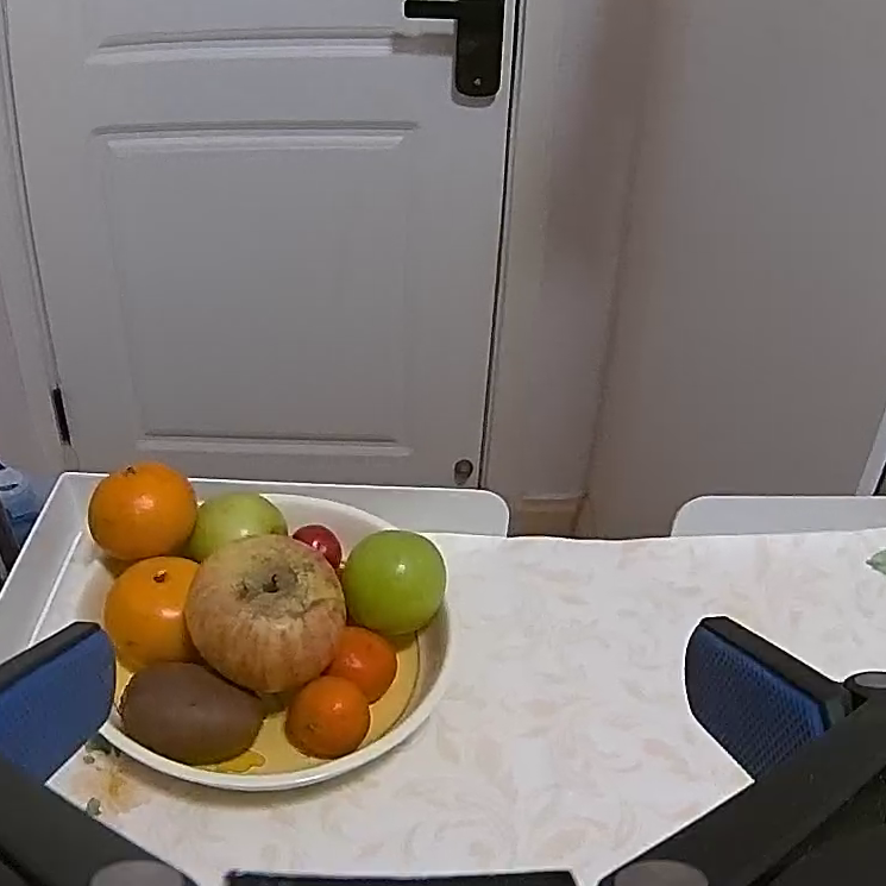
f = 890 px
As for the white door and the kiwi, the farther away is the white door.
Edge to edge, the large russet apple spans 7.1 cm.
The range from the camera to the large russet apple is 37.8 cm.
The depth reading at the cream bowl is 39.1 cm.
